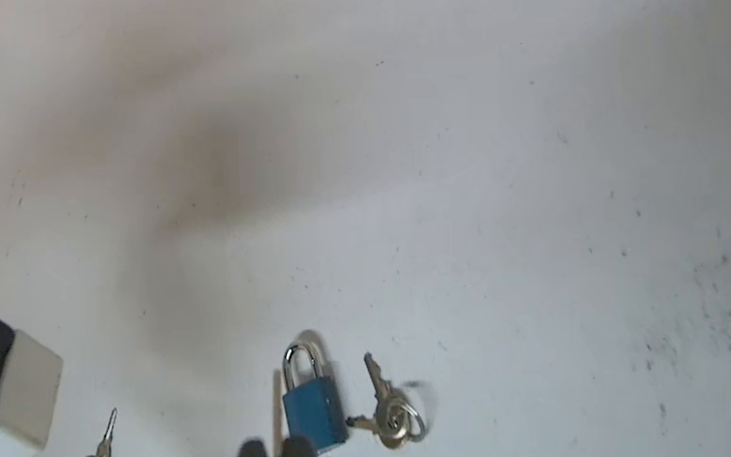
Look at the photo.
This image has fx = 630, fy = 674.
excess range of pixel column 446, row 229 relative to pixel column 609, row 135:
0.03 metres
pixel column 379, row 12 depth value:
0.29 metres
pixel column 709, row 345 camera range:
0.20 metres
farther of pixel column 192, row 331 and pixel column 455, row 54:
pixel column 192, row 331
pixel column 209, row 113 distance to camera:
0.36 metres
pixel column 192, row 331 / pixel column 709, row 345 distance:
0.24 metres
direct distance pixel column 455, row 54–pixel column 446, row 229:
0.07 metres
